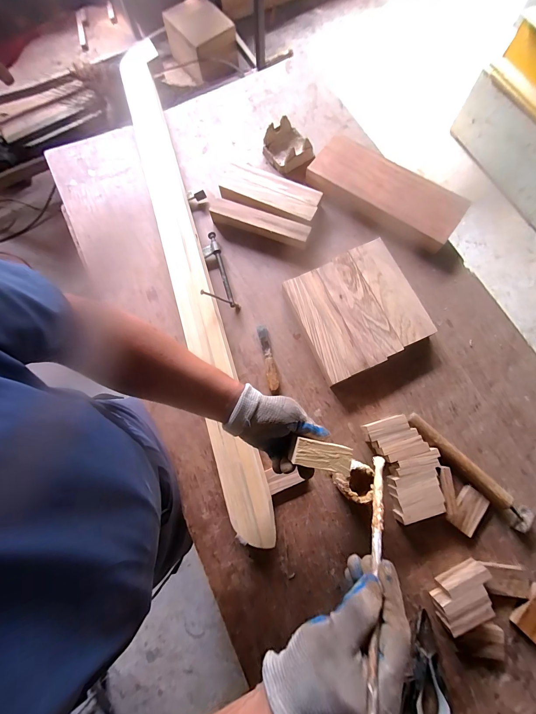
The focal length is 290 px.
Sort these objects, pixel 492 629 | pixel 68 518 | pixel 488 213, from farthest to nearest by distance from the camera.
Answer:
pixel 488 213
pixel 492 629
pixel 68 518

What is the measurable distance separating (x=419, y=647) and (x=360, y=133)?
1.138 meters

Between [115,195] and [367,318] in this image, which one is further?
[115,195]

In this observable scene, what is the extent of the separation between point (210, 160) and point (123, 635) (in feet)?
3.106

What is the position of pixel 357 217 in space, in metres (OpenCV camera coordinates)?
(0.223, -0.347, 0.713)

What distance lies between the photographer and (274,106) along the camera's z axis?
80.0cm

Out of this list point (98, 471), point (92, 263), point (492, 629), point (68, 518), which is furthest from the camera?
point (92, 263)

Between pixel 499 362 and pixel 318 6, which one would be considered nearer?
pixel 499 362

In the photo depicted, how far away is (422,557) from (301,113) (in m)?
1.114

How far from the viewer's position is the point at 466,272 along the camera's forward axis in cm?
66.1

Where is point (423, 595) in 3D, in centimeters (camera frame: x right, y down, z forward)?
(28.5, 43.6, 52.2)

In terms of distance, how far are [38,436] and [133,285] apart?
1.891 feet

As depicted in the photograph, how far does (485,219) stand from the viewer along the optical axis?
1.518 m

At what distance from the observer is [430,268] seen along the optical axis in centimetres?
68.3

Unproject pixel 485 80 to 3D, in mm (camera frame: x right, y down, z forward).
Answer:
(1025, -1303, 1347)

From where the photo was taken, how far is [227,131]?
789mm

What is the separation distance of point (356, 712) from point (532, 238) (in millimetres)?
1960

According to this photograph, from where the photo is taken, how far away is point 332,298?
63.0cm

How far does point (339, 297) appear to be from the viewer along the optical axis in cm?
63.0

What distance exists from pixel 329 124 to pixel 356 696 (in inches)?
42.16

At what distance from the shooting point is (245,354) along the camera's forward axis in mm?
649

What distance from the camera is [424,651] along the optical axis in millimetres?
481

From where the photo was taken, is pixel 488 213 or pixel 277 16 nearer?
pixel 488 213
